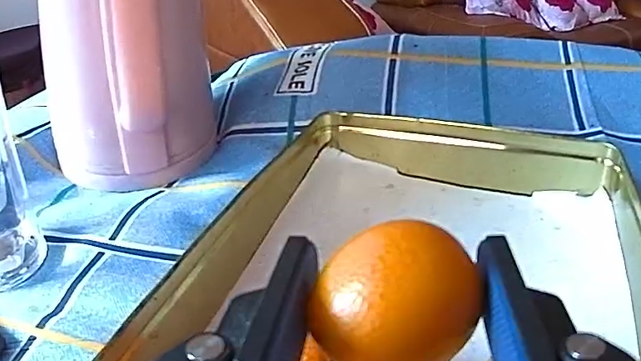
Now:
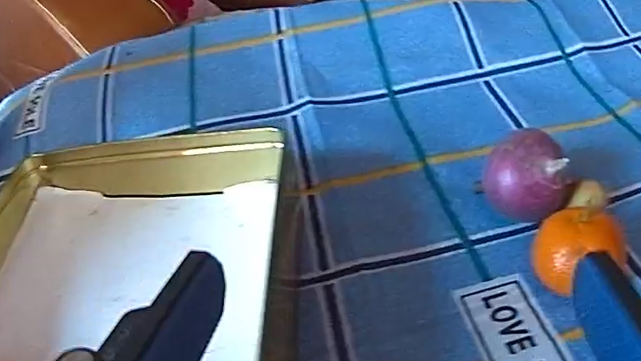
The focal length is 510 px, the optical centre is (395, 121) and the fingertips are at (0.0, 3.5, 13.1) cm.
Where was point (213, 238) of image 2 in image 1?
[531, 236]
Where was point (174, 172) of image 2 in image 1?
[481, 165]
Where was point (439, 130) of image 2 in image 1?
out of view
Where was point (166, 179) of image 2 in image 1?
[471, 170]
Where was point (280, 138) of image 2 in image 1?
[608, 155]
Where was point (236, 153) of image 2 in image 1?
[549, 160]
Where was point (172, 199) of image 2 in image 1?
[477, 191]
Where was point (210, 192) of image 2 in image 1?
[518, 192]
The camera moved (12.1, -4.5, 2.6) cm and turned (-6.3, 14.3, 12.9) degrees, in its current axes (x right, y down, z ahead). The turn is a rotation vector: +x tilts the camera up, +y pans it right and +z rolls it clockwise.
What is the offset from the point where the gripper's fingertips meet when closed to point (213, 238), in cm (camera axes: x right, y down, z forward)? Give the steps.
Same point in image 1: (531, 236)
Lens distortion: too large to triangulate
Depth ≈ 27.6 cm
Right of the camera ≈ -10.5 cm
Down from the camera ≈ 6.8 cm
Offset = (right, down, depth) - fingertips = (-10.5, 6.8, 27.6) - (0.0, 3.5, 13.1) = (-10.5, 3.3, 14.5) cm
Would the fingertips close on that exact spot? no
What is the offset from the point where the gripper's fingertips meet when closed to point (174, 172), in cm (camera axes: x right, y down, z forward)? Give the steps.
Same point in image 1: (481, 165)
Lens distortion: too large to triangulate
Depth ≈ 30.3 cm
Right of the camera ≈ -14.1 cm
Down from the camera ≈ 3.3 cm
Offset = (right, down, depth) - fingertips = (-14.1, 3.3, 30.3) - (0.0, 3.5, 13.1) = (-14.1, -0.2, 17.2) cm
Would the fingertips close on that exact spot? no
